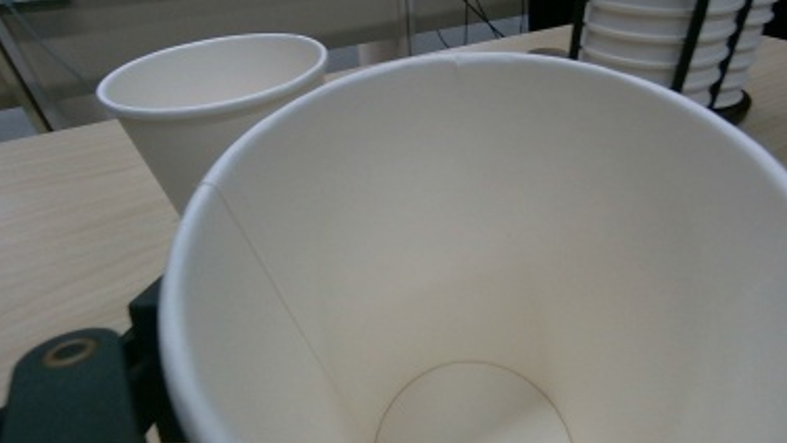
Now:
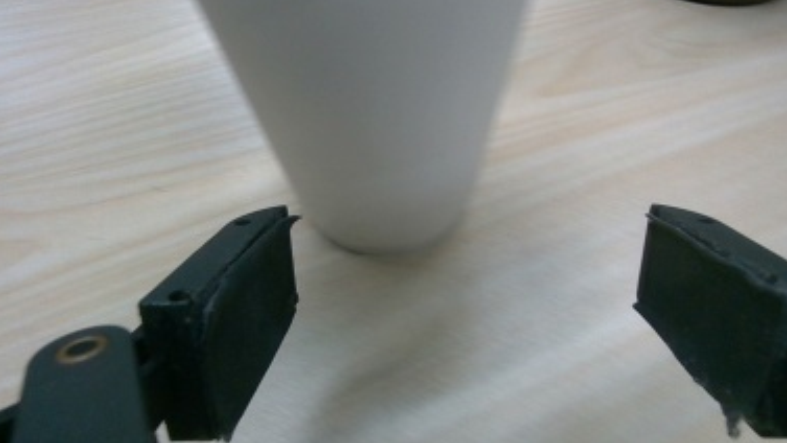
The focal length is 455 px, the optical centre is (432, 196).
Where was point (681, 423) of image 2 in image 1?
out of view
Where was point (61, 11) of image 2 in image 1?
[35, 243]
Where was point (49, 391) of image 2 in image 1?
on the gripper
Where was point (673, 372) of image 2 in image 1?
out of view
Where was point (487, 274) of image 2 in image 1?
out of view
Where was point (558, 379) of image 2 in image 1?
out of view
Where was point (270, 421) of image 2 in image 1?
out of view
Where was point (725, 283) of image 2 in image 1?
on the gripper
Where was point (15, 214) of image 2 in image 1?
out of view
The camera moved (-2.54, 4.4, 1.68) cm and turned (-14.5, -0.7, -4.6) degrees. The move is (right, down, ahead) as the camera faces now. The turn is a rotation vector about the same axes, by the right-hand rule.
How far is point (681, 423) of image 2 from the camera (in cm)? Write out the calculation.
Match in image 1: out of view, so can't triangulate
Depth ≈ 11.5 cm
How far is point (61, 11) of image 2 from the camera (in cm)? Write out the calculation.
Match in image 1: (35, 243)
Lens distortion: small
Corrected for the turn = (35, 243) rotated by (14.5, 0.7, 4.6) degrees = (41, 95)
Disparity in y = 95 - 11 = 84 px
Pixels from centre = 95 - 196 = -101 px
Depth = (focal length · move down - pixels from centre · move ahead) / disparity = (455 · 4.4 - (-101) · 1.68) / 84 = (2002 - (-169.68)) / 84 = 2171.68 / 84 = 25.9 cm
